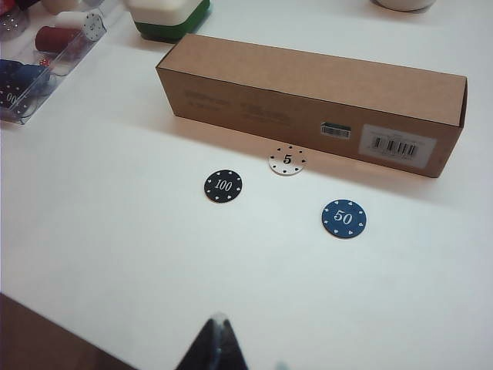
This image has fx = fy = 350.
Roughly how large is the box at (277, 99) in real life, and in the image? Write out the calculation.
Real size: about 28.7 cm
Edges: (161, 80), (461, 129)
Size in pixels = sqrt((461 - 161)^2 + (129 - 80)^2) = 304 px
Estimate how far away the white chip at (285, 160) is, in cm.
36.0
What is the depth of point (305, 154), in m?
0.360
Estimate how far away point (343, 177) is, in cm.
33.9
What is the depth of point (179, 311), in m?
0.285
